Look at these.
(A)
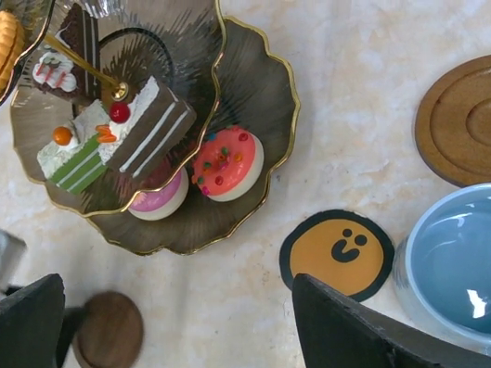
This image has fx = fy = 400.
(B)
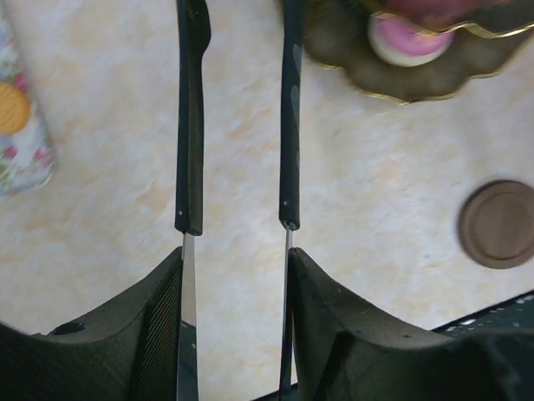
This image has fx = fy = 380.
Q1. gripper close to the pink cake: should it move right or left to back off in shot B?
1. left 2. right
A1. 1

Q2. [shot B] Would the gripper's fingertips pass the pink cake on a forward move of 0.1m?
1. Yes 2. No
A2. 2

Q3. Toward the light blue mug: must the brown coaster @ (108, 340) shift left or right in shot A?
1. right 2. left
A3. 1

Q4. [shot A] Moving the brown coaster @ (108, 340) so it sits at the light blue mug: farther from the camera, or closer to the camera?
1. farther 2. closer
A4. 2

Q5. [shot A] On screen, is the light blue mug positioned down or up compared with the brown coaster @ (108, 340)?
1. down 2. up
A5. 2

